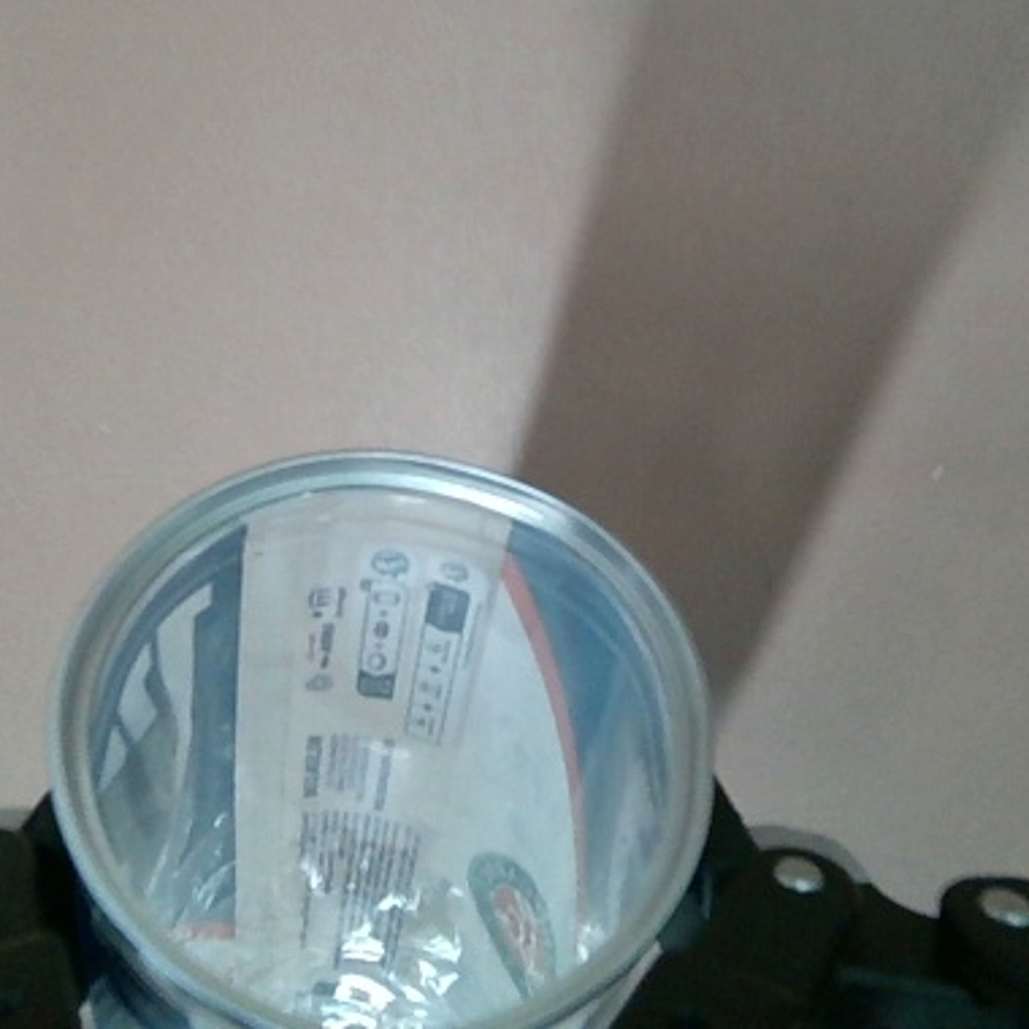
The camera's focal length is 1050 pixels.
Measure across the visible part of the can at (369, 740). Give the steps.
Real span ~ 7.7 cm
Endpoints: (52, 740), (710, 740)
Span in the image = 710 - 52 = 658 px
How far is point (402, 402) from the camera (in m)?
0.28
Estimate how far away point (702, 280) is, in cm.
24.4
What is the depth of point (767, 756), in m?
0.29
